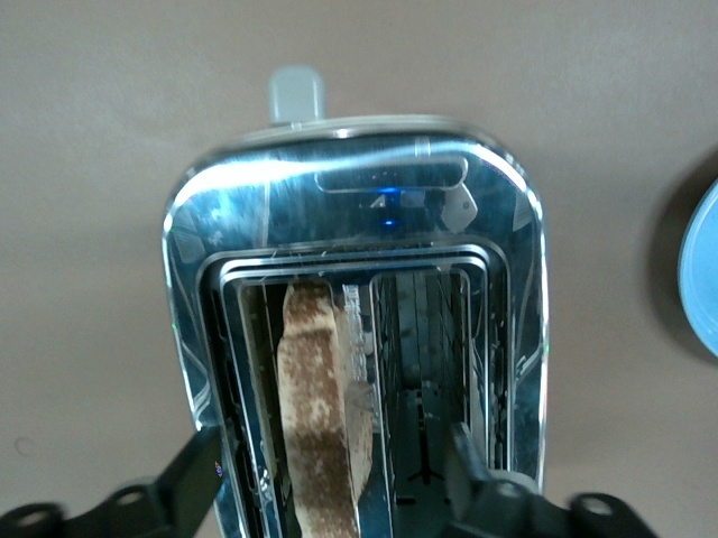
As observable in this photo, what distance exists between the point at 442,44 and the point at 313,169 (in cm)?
21.0

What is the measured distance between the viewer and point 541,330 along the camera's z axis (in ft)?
0.554

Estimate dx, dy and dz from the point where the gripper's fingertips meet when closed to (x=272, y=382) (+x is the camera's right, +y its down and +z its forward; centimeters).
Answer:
(-2.9, -1.5, 2.2)

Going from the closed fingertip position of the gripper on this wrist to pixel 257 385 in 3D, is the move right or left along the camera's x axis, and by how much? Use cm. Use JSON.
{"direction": "left", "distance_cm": 3.4}

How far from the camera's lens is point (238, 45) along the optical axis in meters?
0.315

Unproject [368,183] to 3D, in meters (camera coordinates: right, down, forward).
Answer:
(0.002, -0.032, 0.153)

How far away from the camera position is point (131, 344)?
0.385 meters

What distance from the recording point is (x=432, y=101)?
31.6cm

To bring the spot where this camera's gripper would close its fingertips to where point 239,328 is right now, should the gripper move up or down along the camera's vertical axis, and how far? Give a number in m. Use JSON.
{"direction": "up", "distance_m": 0.040}

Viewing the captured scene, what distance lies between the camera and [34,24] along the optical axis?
1.048 feet

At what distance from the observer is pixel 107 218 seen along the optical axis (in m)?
0.355

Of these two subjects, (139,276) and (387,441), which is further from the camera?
(139,276)

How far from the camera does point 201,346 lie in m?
0.178

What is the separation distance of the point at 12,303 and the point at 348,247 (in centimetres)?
37.9

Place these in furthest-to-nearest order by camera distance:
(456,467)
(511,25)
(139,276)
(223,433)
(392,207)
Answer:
(139,276) > (511,25) > (223,433) > (392,207) > (456,467)

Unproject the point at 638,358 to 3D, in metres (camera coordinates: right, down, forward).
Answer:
(0.229, 0.070, 0.357)

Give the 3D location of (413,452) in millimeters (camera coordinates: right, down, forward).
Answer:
(26, 90, 218)

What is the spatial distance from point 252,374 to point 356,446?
0.053m

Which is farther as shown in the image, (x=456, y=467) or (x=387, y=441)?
(x=387, y=441)

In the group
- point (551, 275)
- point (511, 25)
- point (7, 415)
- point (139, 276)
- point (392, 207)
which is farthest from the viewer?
point (7, 415)

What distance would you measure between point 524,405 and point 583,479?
287mm

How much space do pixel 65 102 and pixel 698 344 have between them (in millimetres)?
537

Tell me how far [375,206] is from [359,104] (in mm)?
194

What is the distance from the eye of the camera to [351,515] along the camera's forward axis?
14.4cm

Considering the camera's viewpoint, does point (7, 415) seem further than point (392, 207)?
Yes

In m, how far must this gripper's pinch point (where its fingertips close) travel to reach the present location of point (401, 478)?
0.076

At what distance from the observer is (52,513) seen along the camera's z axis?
0.332 feet
